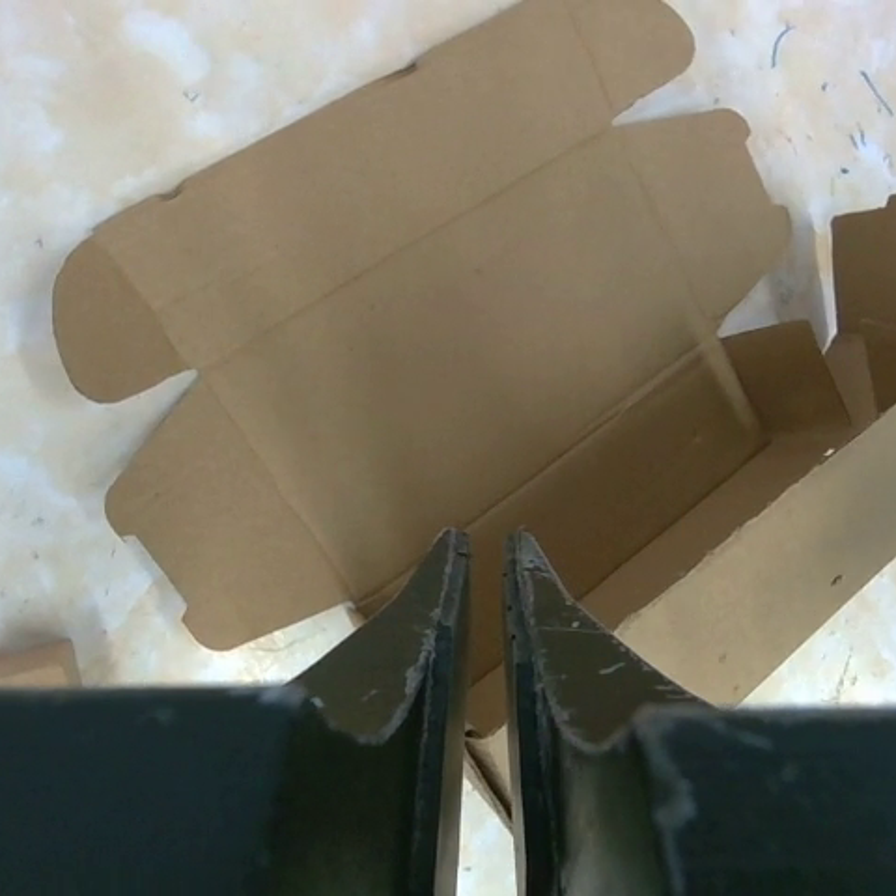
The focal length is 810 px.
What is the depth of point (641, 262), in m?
0.305
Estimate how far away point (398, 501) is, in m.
0.274
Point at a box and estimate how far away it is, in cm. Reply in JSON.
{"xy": [441, 280], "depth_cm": 27.6}
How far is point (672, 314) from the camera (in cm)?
31.1
